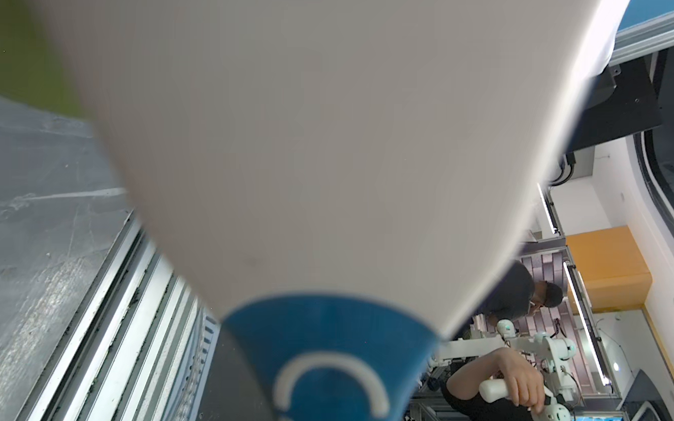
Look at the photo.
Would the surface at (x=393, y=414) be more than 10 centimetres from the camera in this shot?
No
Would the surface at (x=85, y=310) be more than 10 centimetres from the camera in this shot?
Yes
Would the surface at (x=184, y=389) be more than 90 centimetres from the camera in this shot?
No
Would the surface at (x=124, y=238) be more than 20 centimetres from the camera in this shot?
Yes
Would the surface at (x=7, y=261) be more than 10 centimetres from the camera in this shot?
Yes
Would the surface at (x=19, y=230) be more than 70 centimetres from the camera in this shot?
No
